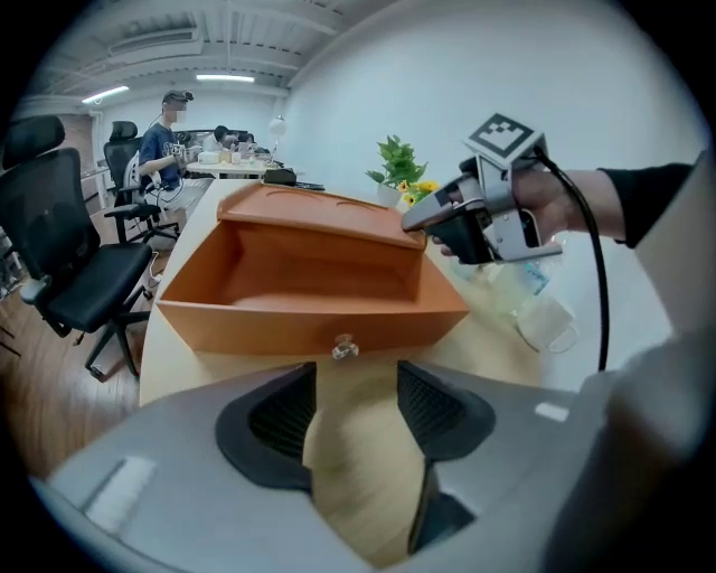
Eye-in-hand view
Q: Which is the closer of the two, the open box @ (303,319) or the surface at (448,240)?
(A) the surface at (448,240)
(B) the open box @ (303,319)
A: (B) the open box @ (303,319)
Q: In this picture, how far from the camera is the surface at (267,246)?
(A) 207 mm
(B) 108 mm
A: (A) 207 mm
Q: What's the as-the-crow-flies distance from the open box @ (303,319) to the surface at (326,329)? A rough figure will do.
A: 22 mm.
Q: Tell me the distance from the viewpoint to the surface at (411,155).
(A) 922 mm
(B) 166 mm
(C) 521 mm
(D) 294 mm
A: (C) 521 mm
